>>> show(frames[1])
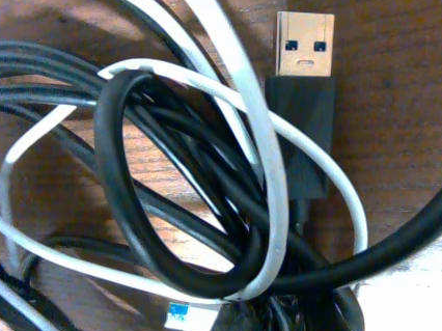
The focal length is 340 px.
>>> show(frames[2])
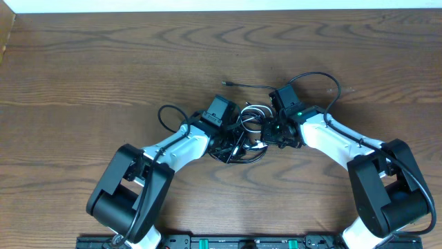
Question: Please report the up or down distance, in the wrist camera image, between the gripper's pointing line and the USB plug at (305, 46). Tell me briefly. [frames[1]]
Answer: Looks like 2.6 in up.

